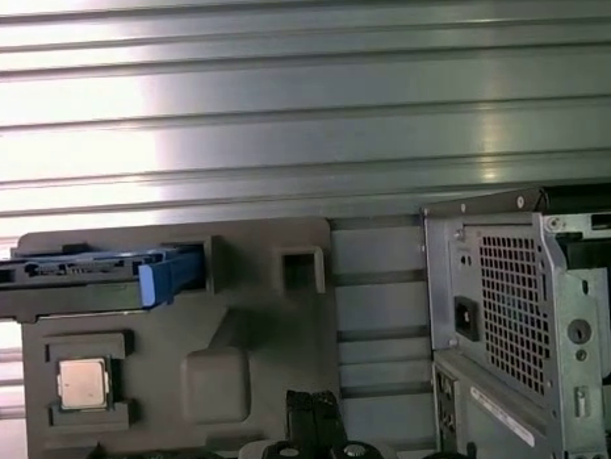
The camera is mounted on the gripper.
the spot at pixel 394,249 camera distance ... 374 mm
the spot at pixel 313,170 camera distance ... 371 mm
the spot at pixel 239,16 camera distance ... 367 mm
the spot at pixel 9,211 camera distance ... 358 mm
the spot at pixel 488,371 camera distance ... 308 mm
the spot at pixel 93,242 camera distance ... 356 mm
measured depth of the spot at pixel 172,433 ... 358 mm
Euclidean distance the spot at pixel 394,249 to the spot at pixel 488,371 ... 104 mm
